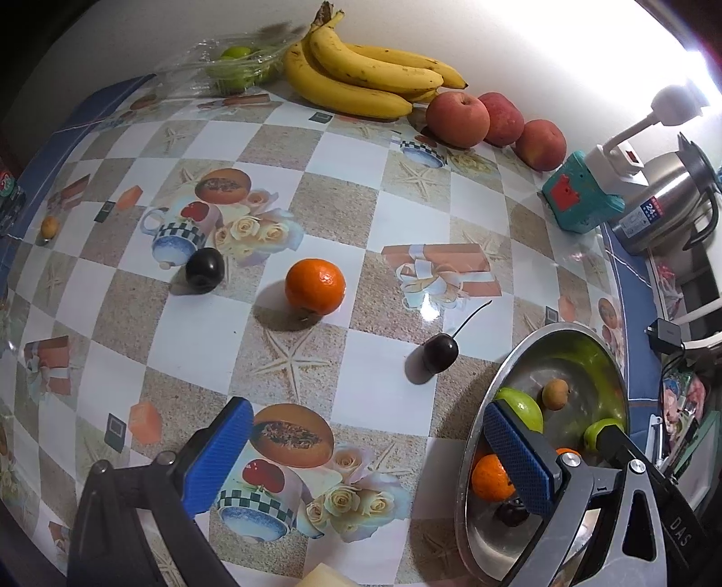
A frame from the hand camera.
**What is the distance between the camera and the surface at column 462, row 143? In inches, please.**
10.0 in

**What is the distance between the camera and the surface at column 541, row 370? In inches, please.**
8.0 in

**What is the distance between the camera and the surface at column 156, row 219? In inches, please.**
6.8 in

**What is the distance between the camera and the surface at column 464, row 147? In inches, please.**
10.4 in

